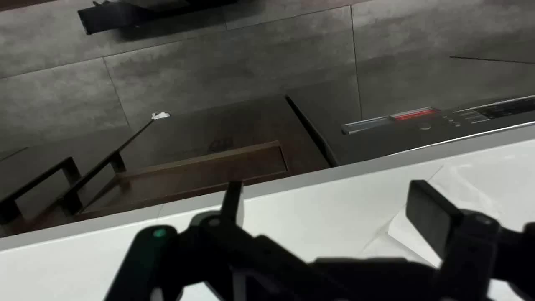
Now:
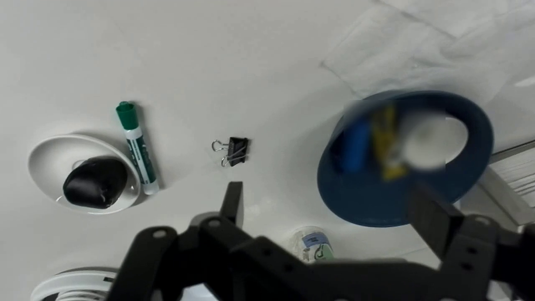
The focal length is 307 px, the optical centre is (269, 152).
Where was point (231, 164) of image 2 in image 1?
out of view
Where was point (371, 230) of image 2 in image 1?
out of view
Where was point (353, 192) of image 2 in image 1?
out of view
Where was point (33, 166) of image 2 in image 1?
out of view
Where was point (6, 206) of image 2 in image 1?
out of view
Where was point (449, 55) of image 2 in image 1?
out of view
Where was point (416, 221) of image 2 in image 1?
on the gripper
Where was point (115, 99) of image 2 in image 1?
out of view
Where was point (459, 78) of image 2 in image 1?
out of view
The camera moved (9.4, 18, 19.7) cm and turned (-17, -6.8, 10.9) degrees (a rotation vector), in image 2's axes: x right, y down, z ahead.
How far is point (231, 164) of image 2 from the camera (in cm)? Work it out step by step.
In image 1: out of view, so can't triangulate
Depth by eye: about 35.9 cm
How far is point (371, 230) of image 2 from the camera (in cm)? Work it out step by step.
In image 1: out of view, so can't triangulate
Depth by eye: about 47.1 cm
